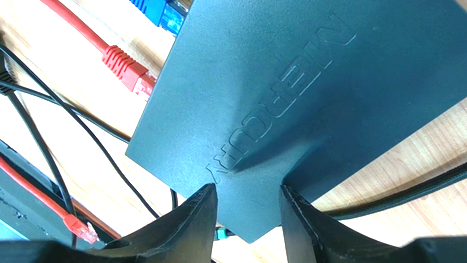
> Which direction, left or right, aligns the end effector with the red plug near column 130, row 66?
left
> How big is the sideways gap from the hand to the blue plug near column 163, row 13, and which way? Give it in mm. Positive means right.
-38
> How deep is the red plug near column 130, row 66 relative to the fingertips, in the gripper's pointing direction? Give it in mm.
48
